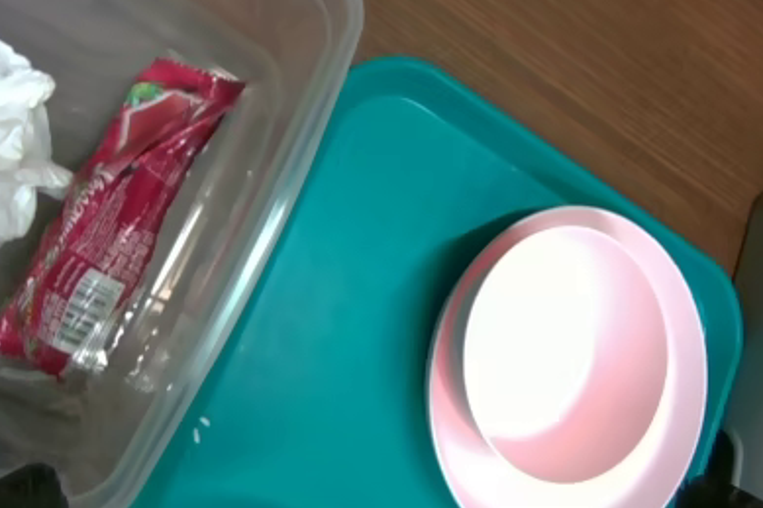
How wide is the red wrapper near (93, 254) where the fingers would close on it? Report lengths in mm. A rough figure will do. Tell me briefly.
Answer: 38 mm wide.
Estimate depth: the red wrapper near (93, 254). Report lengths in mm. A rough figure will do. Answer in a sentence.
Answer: I'd say 246 mm.
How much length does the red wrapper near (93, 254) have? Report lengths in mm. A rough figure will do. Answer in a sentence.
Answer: My estimate is 131 mm.
